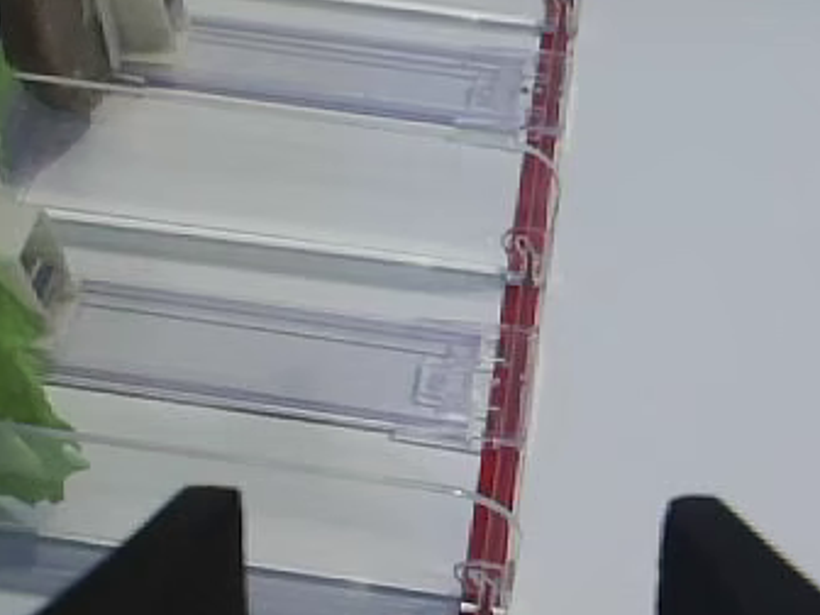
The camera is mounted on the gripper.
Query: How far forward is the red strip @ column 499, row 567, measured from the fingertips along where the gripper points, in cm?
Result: 15.4cm.
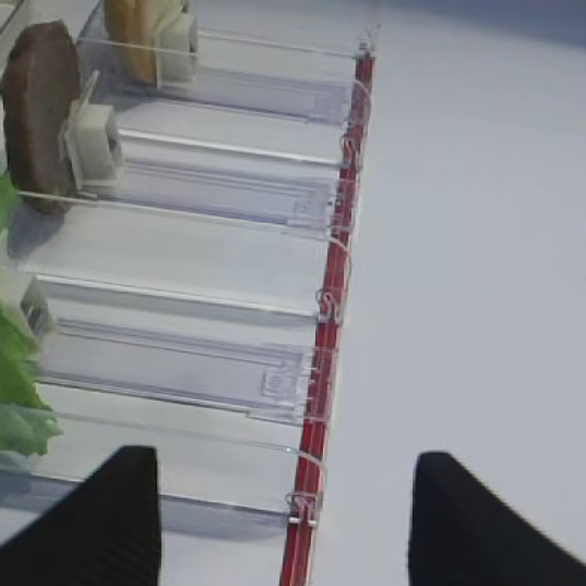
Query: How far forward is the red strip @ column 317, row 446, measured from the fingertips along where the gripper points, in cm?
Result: 17.5cm.
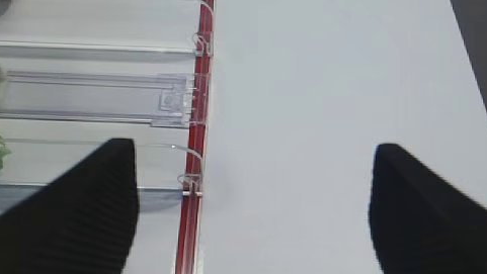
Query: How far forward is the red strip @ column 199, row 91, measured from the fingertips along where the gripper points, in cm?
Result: 20.5cm.
